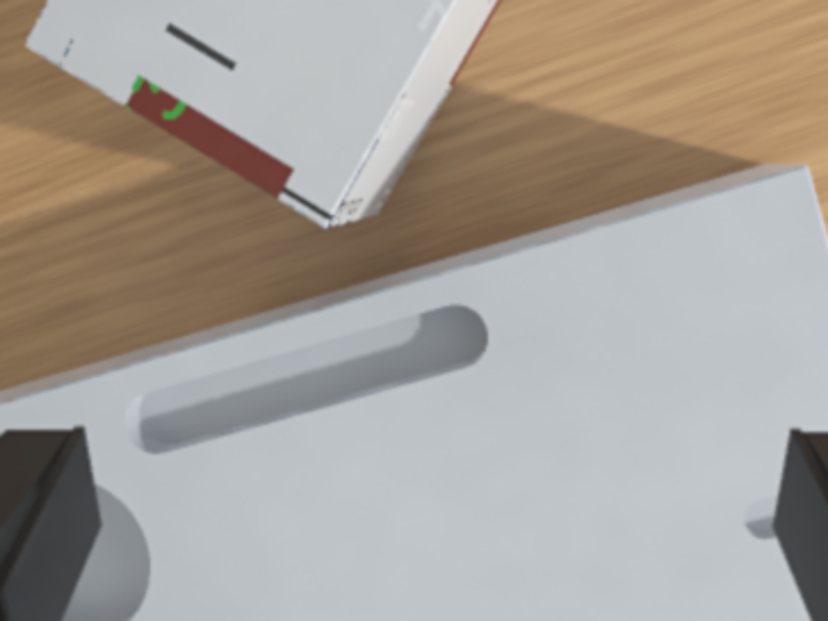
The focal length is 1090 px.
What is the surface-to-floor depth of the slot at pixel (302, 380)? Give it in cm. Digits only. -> 0.7
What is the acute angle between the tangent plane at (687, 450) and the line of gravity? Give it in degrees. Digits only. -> 90
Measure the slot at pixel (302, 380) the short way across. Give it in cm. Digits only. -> 1.2
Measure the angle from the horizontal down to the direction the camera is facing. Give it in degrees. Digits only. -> 79
